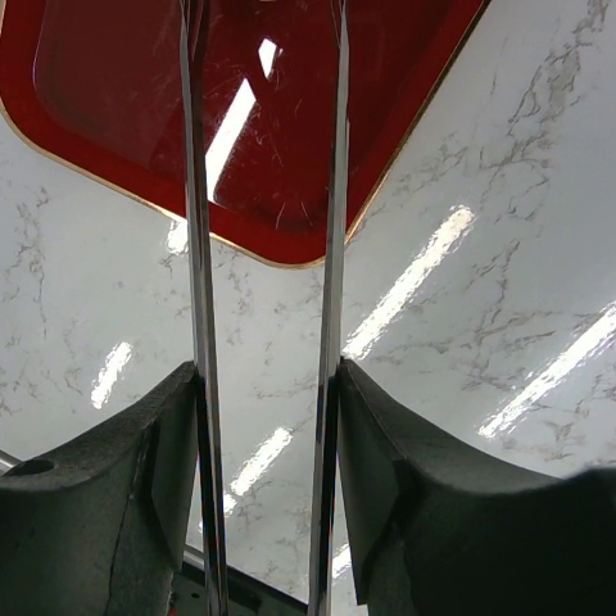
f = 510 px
Question: How big is the gap between the gripper tips and the red tray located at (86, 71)? Don't use digits.
Answer: six inches

